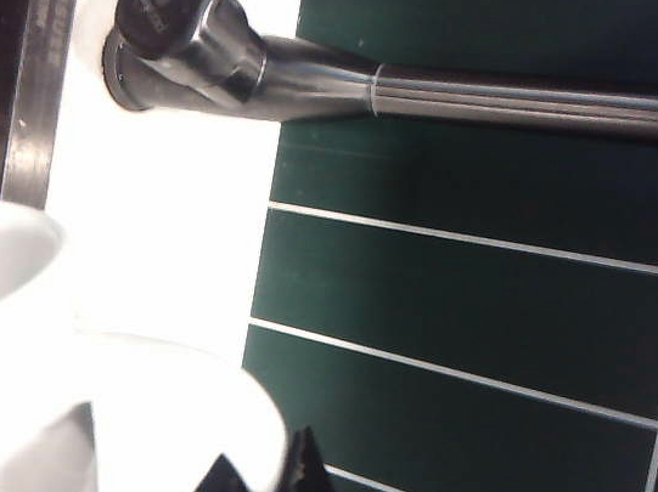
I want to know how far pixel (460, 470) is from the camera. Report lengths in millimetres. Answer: 319 millimetres
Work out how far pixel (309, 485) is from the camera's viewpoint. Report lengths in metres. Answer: 0.080 metres
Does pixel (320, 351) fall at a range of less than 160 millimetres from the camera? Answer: no
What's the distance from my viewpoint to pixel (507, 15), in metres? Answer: 0.310 metres
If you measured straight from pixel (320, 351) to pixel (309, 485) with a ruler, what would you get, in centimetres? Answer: 26.8 centimetres
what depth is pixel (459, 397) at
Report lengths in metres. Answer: 0.318 metres
